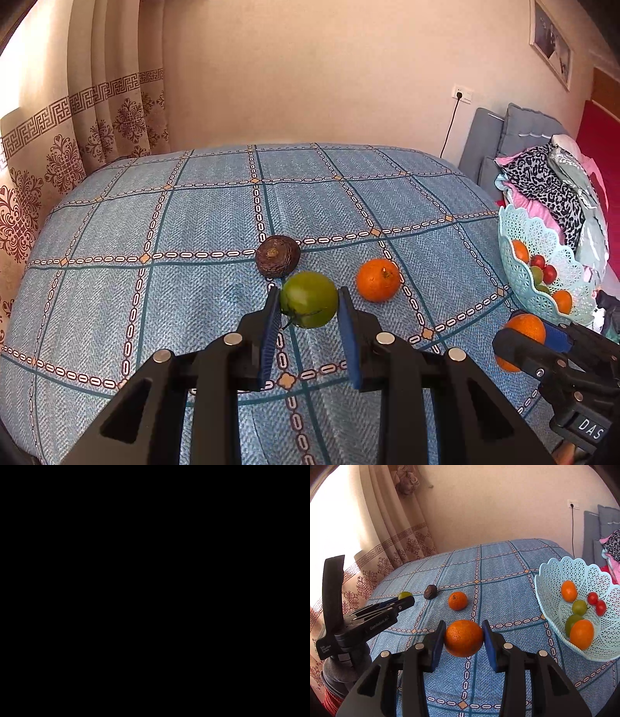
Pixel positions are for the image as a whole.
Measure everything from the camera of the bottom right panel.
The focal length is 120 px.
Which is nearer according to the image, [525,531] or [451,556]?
[451,556]

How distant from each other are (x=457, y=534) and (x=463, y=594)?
1.004 meters

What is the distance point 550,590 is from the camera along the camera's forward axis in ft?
0.568

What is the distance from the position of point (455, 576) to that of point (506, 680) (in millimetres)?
307

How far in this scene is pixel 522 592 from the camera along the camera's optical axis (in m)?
0.222

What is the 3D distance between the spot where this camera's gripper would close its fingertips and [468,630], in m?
0.031

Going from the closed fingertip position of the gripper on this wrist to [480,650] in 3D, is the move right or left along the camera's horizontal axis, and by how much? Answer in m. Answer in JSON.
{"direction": "right", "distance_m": 0.024}

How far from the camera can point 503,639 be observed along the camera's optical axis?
87 millimetres

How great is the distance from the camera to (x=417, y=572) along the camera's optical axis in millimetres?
435

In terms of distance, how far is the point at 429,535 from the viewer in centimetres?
104.4

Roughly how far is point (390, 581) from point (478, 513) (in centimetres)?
91.2

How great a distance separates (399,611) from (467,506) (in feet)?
3.514

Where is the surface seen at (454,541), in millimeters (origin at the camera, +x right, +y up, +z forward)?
(-89, 512, 1113)

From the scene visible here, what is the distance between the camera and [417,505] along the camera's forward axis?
0.833 meters

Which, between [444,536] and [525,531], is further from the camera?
[444,536]

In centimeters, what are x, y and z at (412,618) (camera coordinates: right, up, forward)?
(-12.3, -6.0, 26.2)

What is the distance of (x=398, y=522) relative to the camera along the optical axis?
0.650m

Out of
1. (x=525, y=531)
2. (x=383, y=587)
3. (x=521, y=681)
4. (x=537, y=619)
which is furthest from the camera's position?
(x=525, y=531)

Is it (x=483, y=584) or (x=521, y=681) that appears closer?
(x=521, y=681)

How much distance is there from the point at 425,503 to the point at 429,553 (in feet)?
1.749

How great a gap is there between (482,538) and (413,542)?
634 mm

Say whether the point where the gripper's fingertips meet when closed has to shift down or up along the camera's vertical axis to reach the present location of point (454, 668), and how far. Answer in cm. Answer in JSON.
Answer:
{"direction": "down", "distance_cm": 7.8}

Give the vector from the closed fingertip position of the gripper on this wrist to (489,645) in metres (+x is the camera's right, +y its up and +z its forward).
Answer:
(0.019, -0.005, -0.044)

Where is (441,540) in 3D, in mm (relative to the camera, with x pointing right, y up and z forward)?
(-222, 538, 1122)

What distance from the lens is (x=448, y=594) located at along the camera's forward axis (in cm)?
29.1

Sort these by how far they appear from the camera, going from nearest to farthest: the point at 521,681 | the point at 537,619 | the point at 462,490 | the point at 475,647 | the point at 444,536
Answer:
the point at 521,681
the point at 475,647
the point at 537,619
the point at 462,490
the point at 444,536

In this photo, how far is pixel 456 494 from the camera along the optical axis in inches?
31.14
